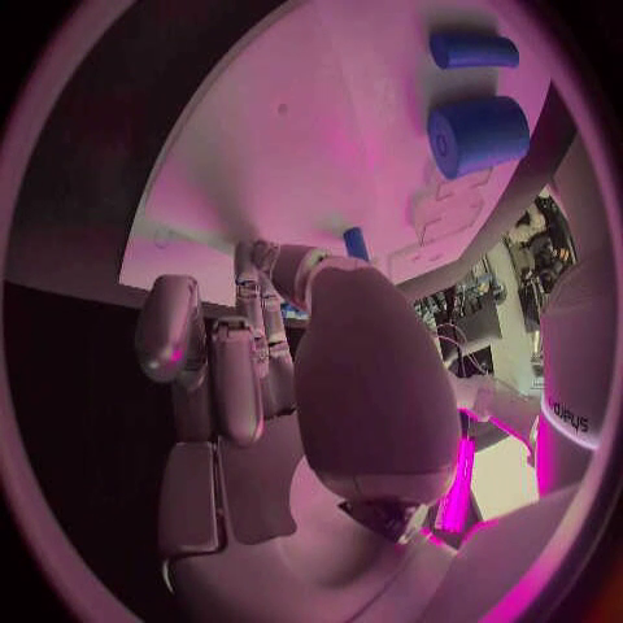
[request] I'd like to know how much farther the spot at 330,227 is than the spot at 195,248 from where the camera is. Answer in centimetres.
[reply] 2.4 cm
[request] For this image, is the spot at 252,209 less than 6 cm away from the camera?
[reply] no
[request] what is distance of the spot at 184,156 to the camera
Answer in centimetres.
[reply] 5.7 cm
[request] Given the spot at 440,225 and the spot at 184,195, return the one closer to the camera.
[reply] the spot at 184,195
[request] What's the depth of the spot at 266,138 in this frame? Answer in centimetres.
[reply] 6.5 cm
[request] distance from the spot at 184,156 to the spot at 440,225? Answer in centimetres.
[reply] 19.8 cm
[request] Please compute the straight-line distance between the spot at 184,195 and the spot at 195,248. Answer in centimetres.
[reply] 4.5 cm
